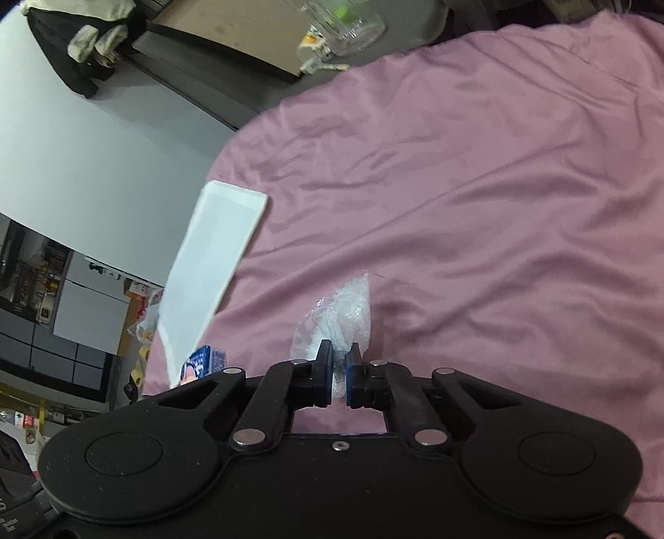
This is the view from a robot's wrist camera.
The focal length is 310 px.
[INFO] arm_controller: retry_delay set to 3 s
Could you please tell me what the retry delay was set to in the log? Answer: 3 s
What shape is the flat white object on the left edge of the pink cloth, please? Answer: A long rectangle
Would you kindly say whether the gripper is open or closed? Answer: The gripper is closed, or very nearly so, with its tips almost together.
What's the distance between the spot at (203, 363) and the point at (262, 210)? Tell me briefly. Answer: Roughly 222 millimeters.
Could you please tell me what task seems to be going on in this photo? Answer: The gripper seems to be picking up a piece of crumpled, clear plastic from a pink cloth.
